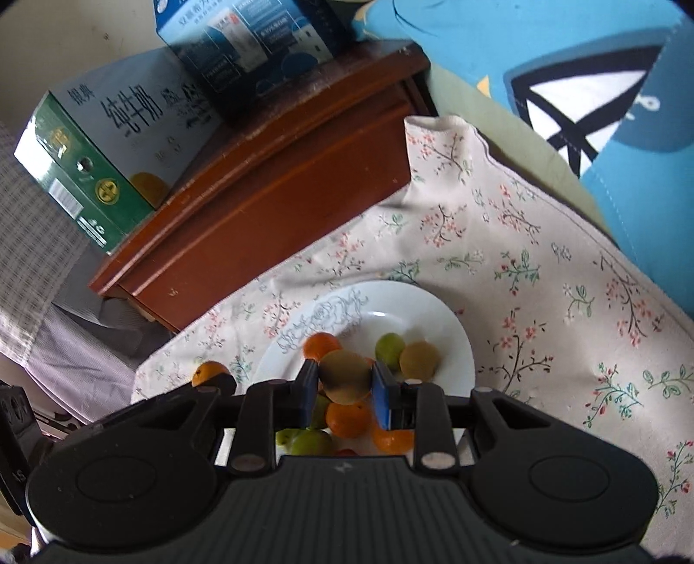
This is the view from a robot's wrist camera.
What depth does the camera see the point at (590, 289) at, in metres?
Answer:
Looks like 0.158 m.
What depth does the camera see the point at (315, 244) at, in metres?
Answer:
Looks like 0.380 m.
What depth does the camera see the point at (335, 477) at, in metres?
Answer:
Looks like 0.053 m.
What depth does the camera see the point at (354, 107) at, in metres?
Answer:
Looks like 0.274 m.
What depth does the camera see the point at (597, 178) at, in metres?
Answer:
Looks like 0.109 m.
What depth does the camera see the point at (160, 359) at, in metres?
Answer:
Looks like 0.441 m.
